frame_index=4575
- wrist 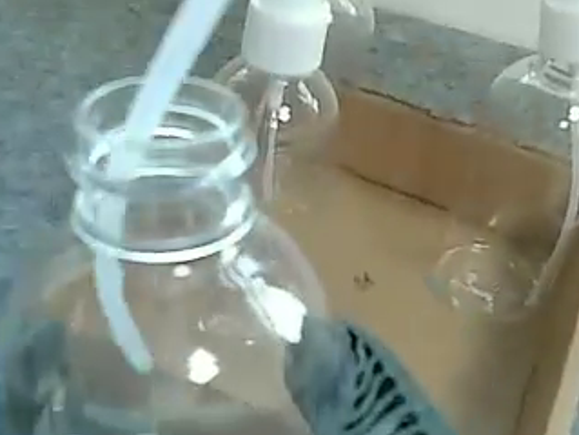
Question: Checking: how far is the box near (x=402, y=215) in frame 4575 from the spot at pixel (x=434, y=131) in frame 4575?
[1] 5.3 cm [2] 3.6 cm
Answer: [2] 3.6 cm

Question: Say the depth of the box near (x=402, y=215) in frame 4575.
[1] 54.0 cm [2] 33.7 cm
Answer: [2] 33.7 cm

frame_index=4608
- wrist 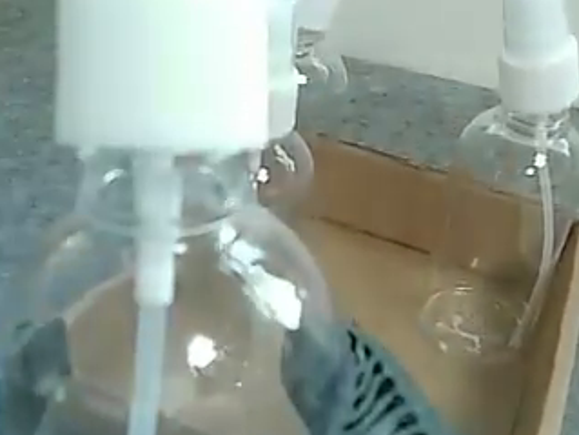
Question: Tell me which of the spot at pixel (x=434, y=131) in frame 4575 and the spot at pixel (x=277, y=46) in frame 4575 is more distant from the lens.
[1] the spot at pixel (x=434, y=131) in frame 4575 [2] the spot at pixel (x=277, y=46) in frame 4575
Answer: [1] the spot at pixel (x=434, y=131) in frame 4575

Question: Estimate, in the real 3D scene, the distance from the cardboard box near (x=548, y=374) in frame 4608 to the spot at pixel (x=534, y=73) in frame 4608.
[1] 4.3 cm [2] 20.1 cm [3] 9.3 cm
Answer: [3] 9.3 cm

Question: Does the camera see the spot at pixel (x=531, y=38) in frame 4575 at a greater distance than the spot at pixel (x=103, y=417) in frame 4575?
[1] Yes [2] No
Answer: [1] Yes

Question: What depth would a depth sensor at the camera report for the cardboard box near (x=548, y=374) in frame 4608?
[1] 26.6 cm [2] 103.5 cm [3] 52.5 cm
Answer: [1] 26.6 cm

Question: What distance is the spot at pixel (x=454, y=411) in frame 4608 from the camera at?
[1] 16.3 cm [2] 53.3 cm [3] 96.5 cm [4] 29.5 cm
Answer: [4] 29.5 cm

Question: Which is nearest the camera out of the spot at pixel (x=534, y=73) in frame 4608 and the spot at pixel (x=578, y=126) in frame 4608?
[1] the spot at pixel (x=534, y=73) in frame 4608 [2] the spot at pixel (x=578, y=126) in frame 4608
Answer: [1] the spot at pixel (x=534, y=73) in frame 4608

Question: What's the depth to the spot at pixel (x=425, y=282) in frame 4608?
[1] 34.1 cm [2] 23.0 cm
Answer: [1] 34.1 cm

